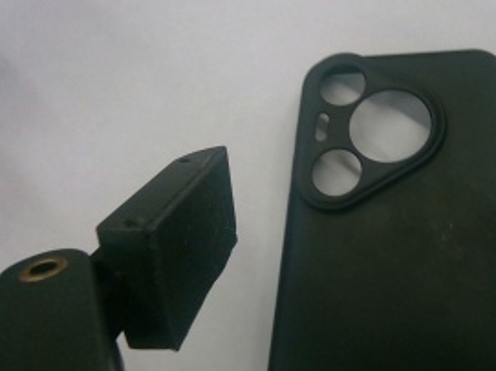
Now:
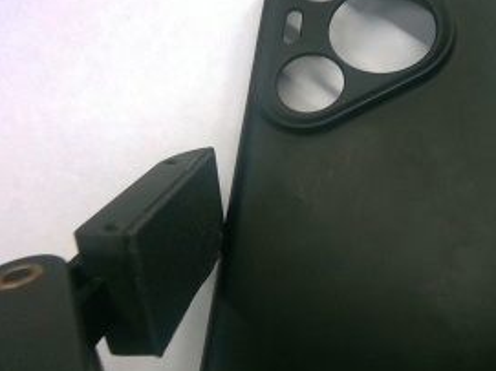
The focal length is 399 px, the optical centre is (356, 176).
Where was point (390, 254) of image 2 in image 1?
[398, 303]
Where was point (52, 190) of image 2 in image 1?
hidden
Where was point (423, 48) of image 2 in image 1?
[424, 132]
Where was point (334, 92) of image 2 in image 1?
[357, 175]
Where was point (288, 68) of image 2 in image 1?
[320, 159]
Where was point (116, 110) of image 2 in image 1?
hidden
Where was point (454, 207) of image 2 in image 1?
[446, 266]
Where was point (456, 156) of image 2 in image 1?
[447, 225]
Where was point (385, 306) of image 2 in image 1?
[395, 342]
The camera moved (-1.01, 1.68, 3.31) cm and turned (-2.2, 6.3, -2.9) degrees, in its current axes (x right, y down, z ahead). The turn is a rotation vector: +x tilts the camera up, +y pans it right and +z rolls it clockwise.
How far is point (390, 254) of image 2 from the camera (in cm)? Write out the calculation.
Match in image 1: (398, 303)
Lens distortion: small
Without the rotation = (398, 303) rotated by (2.2, -6.3, 2.9) degrees = (348, 287)
Parallax in x = 348 - 390 = -42 px
Pixels from centre = 348 - 356 = -8 px
Depth = (focal length * move right - pixels from centre * move ahead) / parallax = (399 * (-1.01) - (-8) * 3.31) / (-42) = (-402.99 - (-26.48)) / (-42) = -376.51 / (-42) = 9.0 cm
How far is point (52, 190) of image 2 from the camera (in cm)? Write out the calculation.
Match in image 1: hidden, so can't triangulate
Estimated depth: about 10.9 cm
